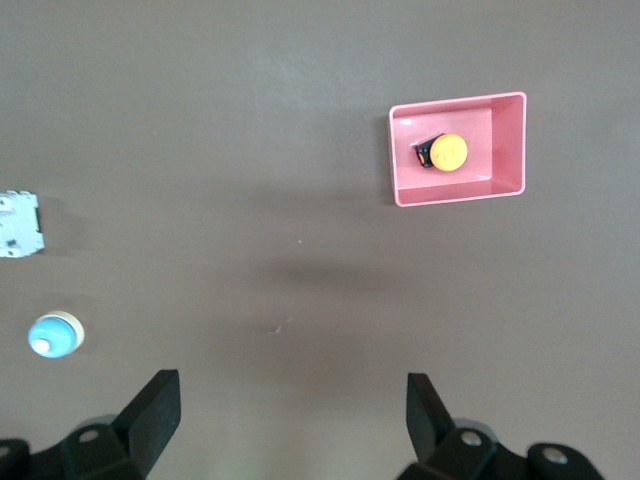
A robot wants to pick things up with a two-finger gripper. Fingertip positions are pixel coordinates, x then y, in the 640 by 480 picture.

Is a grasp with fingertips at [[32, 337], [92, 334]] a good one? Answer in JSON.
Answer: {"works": true}

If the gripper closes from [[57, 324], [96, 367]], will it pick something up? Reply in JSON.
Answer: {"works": false, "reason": "finger_hits_object"}

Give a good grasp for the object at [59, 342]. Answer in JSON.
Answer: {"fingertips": [[40, 310], [80, 353]]}

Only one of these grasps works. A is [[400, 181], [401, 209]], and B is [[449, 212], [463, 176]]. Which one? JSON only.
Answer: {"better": "B", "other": "off_balance"}

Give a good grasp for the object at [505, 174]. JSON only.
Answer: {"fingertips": [[460, 211], [463, 174]]}

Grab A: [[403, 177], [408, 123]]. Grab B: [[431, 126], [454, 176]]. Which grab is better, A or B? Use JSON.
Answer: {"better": "B", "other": "misses"}

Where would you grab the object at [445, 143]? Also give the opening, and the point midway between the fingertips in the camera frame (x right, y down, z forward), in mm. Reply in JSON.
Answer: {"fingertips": [[437, 177], [445, 124]], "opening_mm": 59, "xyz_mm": [134, -102, 436]}

